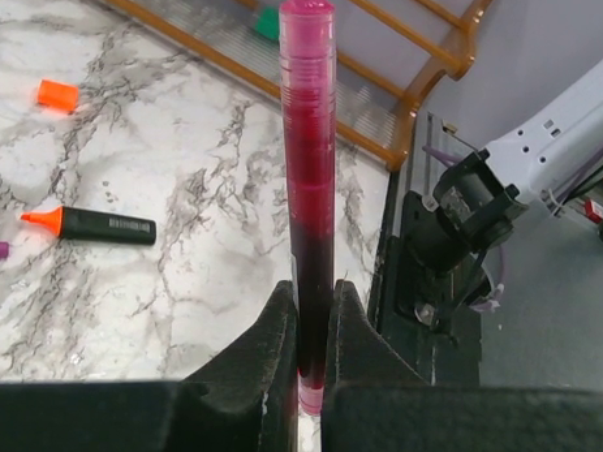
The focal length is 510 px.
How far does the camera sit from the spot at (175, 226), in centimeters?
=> about 47.3 cm
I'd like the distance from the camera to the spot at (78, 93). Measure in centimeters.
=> about 51.8 cm
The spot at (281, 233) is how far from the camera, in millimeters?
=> about 524 mm
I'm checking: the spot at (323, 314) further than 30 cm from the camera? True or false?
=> false
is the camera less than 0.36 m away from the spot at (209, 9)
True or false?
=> false
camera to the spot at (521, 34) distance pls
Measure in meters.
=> about 0.698 m
